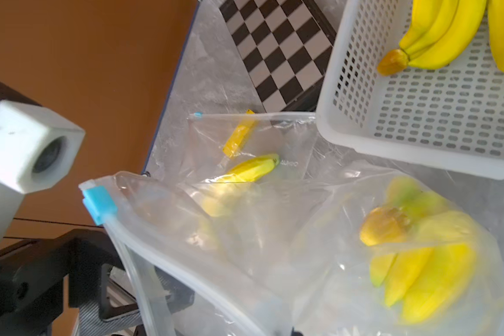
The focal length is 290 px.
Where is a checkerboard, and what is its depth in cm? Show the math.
Position in the image: (283, 33)
Opposite edges: (240, 55), (324, 16)
Apparent size = sqrt((324 - 240)^2 + (55 - 16)^2) = 93 px
Real size: about 16.7 cm
Distance = focal length * real size / apparent size = 290 * 16.7 / 93 = 52.1 cm
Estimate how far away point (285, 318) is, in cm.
9.4
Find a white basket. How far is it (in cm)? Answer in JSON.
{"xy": [473, 119], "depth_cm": 37.1}
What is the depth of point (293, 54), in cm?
49.5
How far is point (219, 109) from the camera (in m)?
0.609
